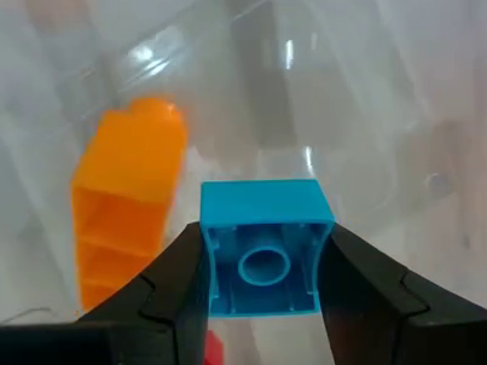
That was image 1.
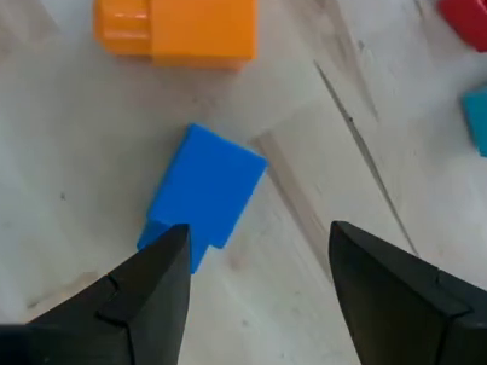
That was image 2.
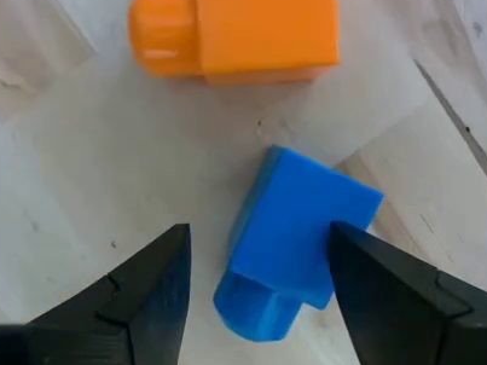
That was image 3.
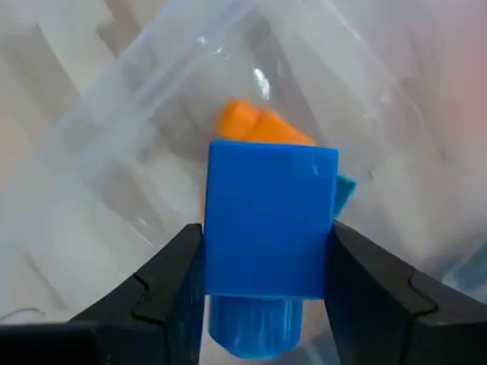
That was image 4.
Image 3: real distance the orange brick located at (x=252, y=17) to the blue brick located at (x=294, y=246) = 0.06 m
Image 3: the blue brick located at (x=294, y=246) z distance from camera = 0.11 m
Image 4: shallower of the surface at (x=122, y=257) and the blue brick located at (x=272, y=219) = The blue brick located at (x=272, y=219)
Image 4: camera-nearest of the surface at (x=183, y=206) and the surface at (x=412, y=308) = The surface at (x=412, y=308)
